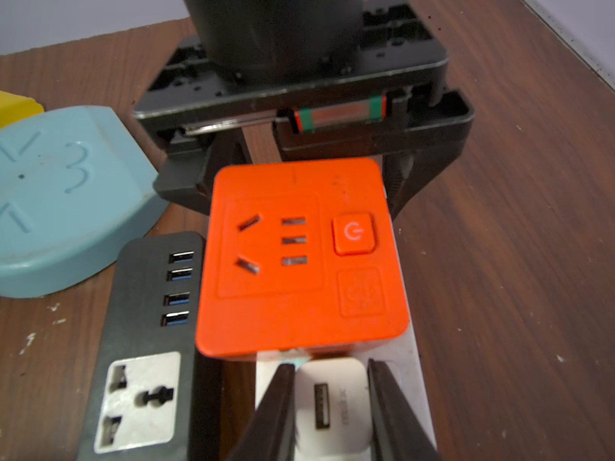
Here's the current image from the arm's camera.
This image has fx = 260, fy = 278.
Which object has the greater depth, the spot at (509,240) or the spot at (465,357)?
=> The farther one is the spot at (509,240).
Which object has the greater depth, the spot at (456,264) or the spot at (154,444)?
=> The farther one is the spot at (456,264).
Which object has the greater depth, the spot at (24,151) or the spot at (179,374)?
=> The farther one is the spot at (24,151).
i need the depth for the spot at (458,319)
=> Somewhere near 0.156 m.
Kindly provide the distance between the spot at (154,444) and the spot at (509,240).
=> ~0.228 m
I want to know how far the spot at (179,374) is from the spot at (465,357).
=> Roughly 0.153 m in a straight line.
